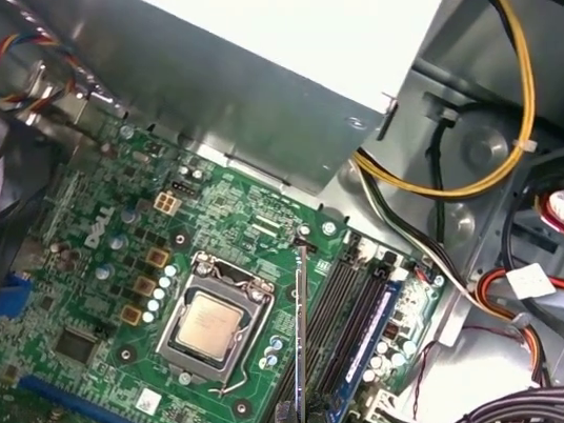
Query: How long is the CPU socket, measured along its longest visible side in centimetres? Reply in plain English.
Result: From one end to the other, the CPU socket is roughly 7.1 centimeters.
